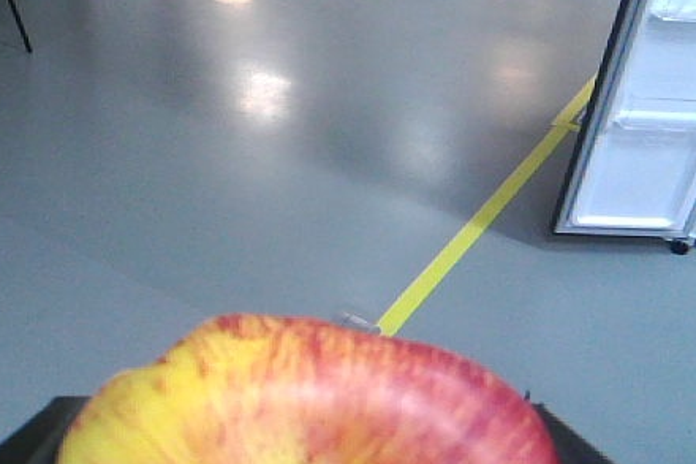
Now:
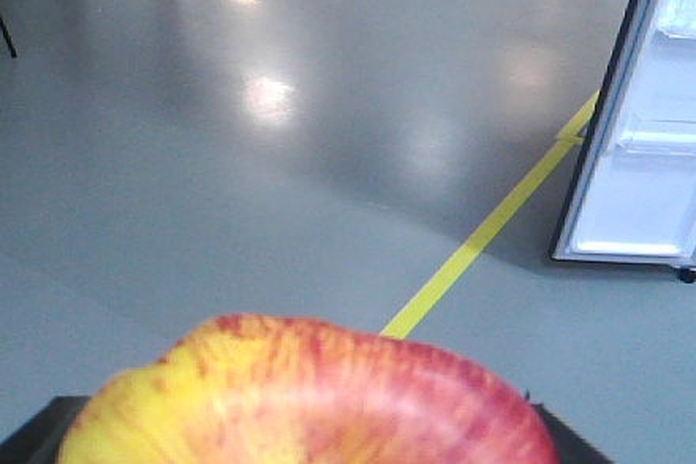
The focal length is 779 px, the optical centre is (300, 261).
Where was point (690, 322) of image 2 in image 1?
[683, 289]
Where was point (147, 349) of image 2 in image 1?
[179, 317]
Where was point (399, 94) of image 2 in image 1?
[401, 84]
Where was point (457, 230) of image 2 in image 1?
[462, 209]
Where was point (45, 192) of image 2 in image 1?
[70, 177]
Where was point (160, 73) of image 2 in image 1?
[171, 66]
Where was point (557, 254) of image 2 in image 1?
[558, 228]
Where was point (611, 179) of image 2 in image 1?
[608, 156]
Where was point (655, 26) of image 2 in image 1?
[650, 10]
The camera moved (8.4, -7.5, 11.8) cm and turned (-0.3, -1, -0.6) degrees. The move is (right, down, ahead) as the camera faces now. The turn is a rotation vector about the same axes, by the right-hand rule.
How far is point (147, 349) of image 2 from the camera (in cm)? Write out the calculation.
In image 1: (179, 317)
Lens distortion: small
Corrected for the turn = (179, 317) rotated by (0.3, 1, 0.6) degrees = (192, 312)
Shift in x = 192 - 147 = 45 px
Pixels from centre = 192 - 300 = -108 px
Depth = (focal length · move right - pixels from centre · move ahead) / shift = (779 · 8.4 - (-108) · 11.8) / 45 = (6543.6 - (-1274.4)) / 45 = 7818 / 45 = 173.7 cm
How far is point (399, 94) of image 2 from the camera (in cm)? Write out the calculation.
In image 1: (401, 84)
Lens distortion: small
Corrected for the turn = (401, 84) rotated by (0.3, 1, 0.6) degrees = (417, 80)
Shift in x = 417 - 399 = 18 px
Pixels from centre = 417 - 300 = 117 px
Depth = (focal length · move right - pixels from centre · move ahead) / shift = (779 · 8.4 - 117 · 11.8) / 18 = (6543.6 - 1380.6) / 18 = 5163 / 18 = 286.8 cm
